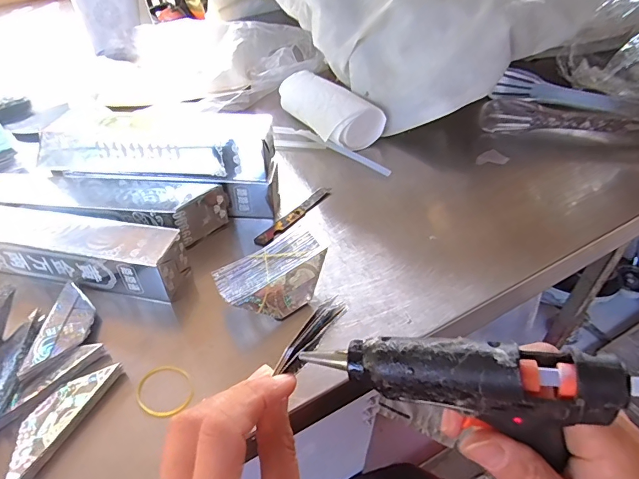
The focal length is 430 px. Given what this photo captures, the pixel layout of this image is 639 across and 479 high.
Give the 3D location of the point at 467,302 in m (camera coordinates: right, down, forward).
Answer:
(0.110, 0.048, 0.336)

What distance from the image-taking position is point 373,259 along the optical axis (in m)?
0.369

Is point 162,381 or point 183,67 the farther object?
point 183,67

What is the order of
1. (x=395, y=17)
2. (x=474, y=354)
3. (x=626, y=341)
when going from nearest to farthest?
(x=474, y=354) < (x=395, y=17) < (x=626, y=341)

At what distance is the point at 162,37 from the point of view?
2.113ft

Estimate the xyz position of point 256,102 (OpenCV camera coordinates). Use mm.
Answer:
(-88, -188, 582)

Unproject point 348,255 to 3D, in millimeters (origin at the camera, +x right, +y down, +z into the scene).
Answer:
(23, 15, 372)

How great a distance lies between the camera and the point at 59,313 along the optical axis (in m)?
0.300

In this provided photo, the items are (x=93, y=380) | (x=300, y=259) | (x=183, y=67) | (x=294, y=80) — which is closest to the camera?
(x=93, y=380)

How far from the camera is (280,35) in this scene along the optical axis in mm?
644

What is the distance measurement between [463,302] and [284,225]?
0.543 feet

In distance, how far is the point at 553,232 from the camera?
64.9cm

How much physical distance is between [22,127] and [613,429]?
64.7 centimetres

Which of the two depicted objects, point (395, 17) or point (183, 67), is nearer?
point (395, 17)

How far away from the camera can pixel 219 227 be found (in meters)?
0.389

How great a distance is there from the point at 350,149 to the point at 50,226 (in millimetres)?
311

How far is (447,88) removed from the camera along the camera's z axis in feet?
1.566

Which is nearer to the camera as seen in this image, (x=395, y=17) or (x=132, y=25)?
(x=395, y=17)

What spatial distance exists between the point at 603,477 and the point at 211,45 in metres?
0.635

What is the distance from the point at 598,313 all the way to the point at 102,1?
131.1 centimetres

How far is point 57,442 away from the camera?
0.242m

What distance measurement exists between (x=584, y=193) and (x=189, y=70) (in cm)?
58.1

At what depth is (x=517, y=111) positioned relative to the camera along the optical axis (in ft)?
1.637
